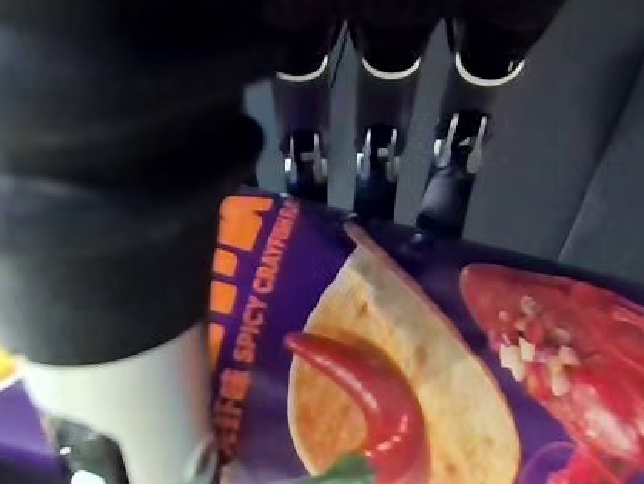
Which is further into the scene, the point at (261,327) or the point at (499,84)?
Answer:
the point at (499,84)
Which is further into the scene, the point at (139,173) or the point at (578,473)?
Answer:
the point at (578,473)
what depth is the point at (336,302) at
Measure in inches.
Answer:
3.7 in
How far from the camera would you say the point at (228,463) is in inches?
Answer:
3.5 in
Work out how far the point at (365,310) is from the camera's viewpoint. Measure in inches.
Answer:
3.7 in
